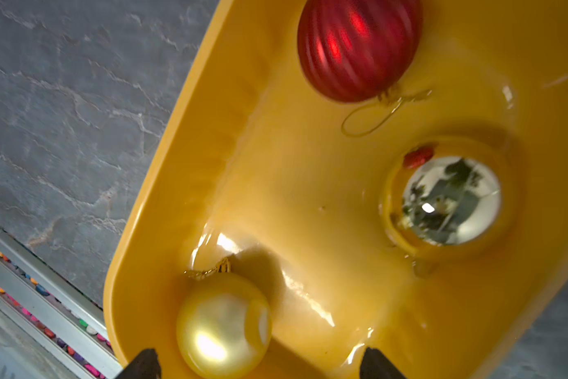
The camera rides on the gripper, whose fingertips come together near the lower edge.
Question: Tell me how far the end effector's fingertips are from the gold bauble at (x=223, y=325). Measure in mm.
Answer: 60 mm away.

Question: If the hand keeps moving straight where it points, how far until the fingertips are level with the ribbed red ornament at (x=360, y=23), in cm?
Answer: About 7.5 cm, forward only.

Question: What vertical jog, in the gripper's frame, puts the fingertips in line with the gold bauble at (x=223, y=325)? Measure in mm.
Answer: For the arm to point straight at the gold bauble at (x=223, y=325), its up/down shift in the end effector's frame is 33 mm down.

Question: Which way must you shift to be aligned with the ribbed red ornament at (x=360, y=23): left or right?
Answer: The ribbed red ornament at (x=360, y=23)? right.

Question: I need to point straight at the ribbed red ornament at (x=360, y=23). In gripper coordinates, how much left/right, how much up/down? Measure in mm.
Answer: The gripper should go 42 mm to the right and 102 mm up.

